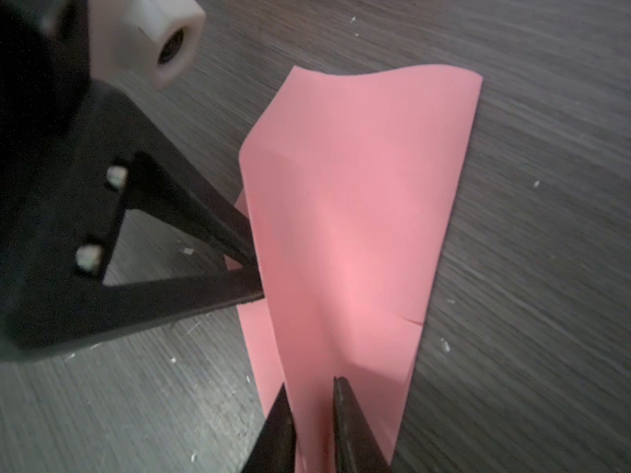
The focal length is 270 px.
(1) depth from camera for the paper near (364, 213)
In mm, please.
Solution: 116
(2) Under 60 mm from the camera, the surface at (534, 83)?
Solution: no
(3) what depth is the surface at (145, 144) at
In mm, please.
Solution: 79
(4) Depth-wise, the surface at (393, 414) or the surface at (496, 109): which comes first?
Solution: surface at (393, 414)
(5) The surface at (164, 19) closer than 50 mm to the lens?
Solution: no
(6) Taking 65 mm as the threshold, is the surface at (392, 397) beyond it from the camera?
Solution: yes
